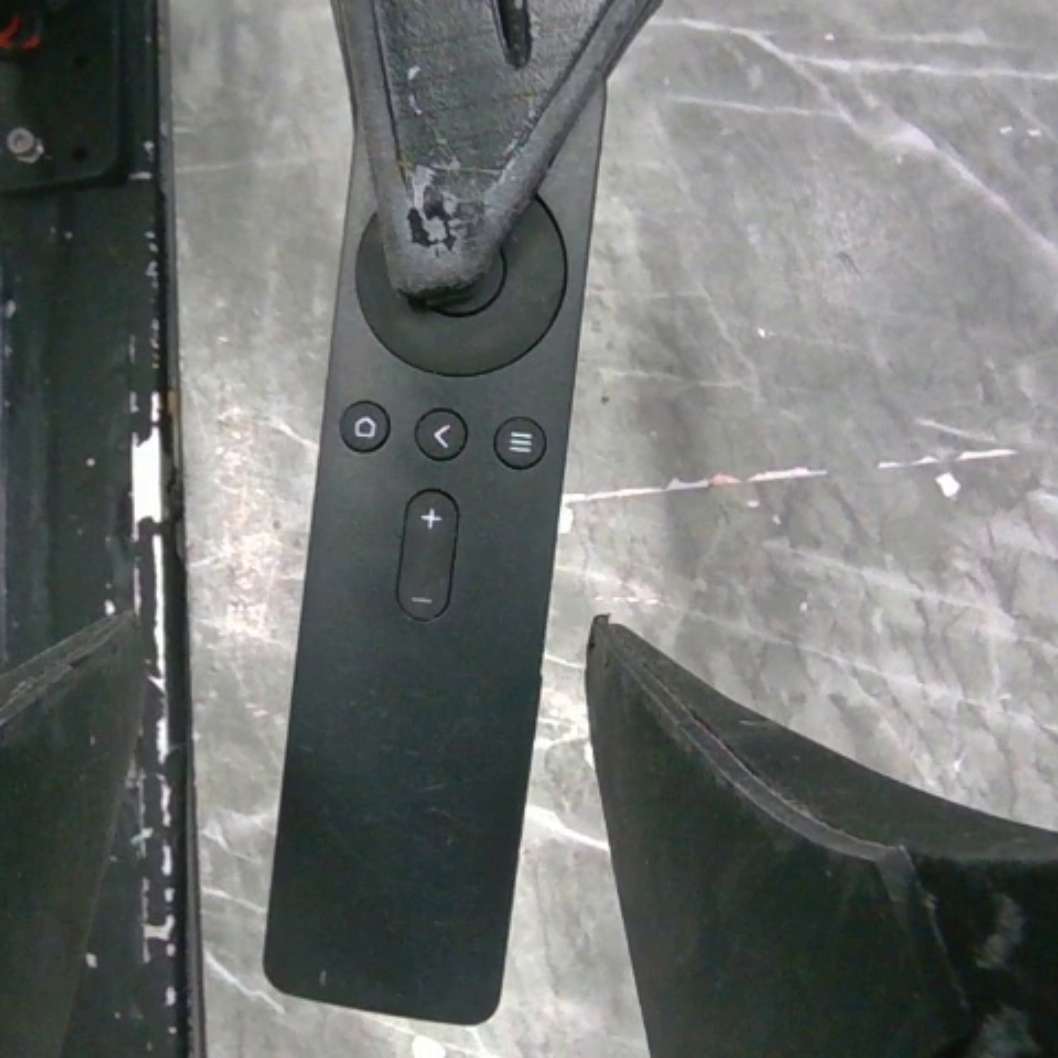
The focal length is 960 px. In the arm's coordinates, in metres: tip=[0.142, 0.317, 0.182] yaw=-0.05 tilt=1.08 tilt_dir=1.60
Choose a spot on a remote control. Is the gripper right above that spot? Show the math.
Remote control: pixel (452, 373)
Where the gripper would land: (359, 644)
Offset right in the image ≈ 0.016 m
Offset up in the image ≈ 0.040 m
Image right, in the arm's axes = (cos(yaw), sin(yaw)) = (cos(-0.05), sin(-0.05)) = (0.999, -0.050)
Image up, in the arm's axes = (-sin(yaw), cos(yaw)) = (0.050, 0.999)
Move = offset right × image right + offset up × image up = 0.016 × (0.999, -0.050) + 0.040 × (0.050, 0.999) = (0.018, 0.039) m
Goal = tip + move = (0.142, 0.317) + (0.018, 0.039) = (0.160, 0.356) m
Distance to move = √(0.018² + 0.039²) = 0.043 m
Lined up (within 0.02 m)? 0.043 ≥ 0.02, so no
